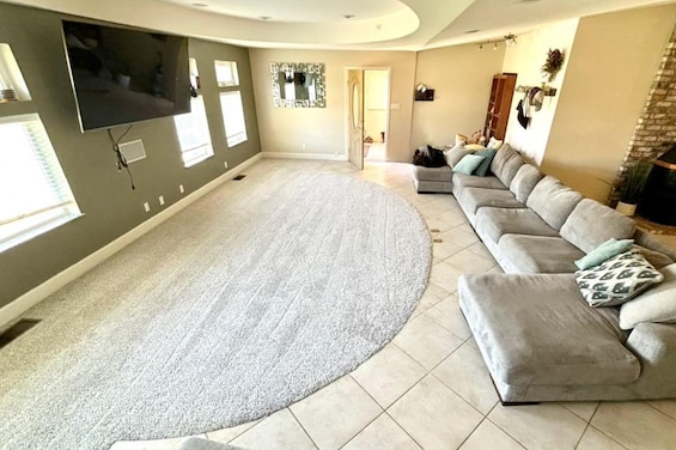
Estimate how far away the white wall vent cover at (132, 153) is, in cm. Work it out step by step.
Edges: (121, 155), (145, 148)
True size ≈ 30.1 cm
Size in pixels = √((145 - 121)² + (155 - 148)²) = 25 px
Focal length ≈ 310 px
Distance from the camera = focal length × true size / size in pixels = 310 × 30.1 / 25 = 373.2 cm
